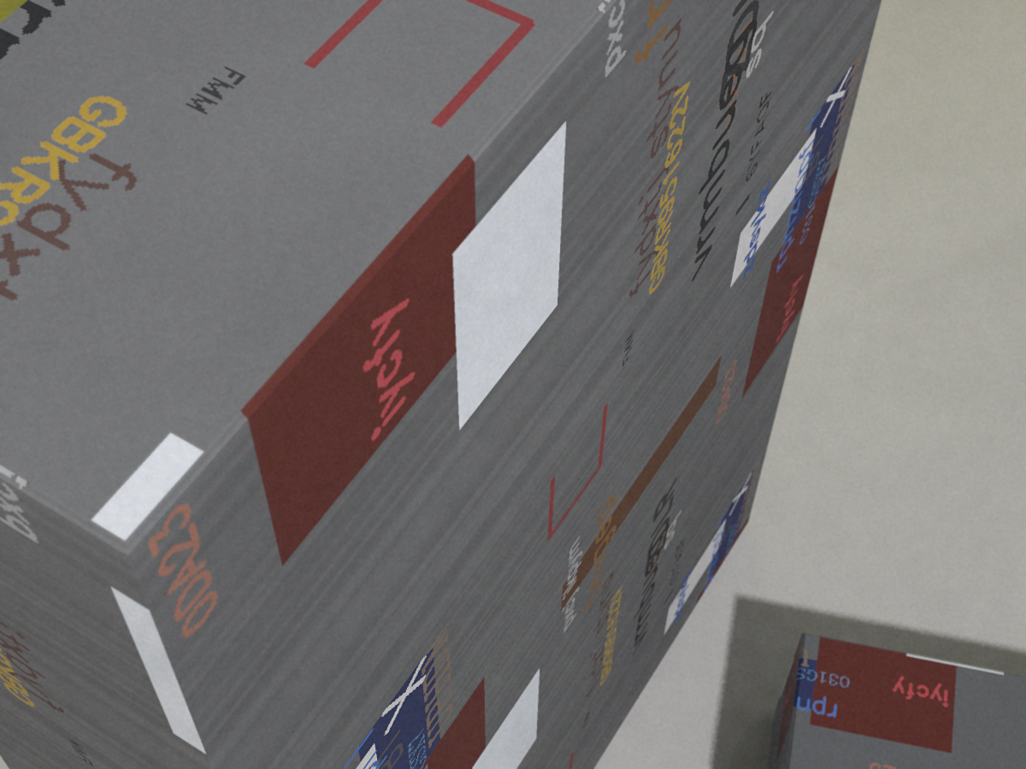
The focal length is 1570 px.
How far do you reckon the surface at (583, 579) is from the surface at (928, 487)? Use inches. Digits only. 8.0
Work out how far the surface at (159, 743) is from the camera's viewpoint. Use inches. Digits only. 7.2
distance from camera to the surface at (776, 268)? Use inches. Digits only. 13.1
Estimate depth: the surface at (928, 487). Use inches. Digits only. 18.6
Nearer to camera: the surface at (262, 132), or the surface at (557, 636)? surface at (262, 132)
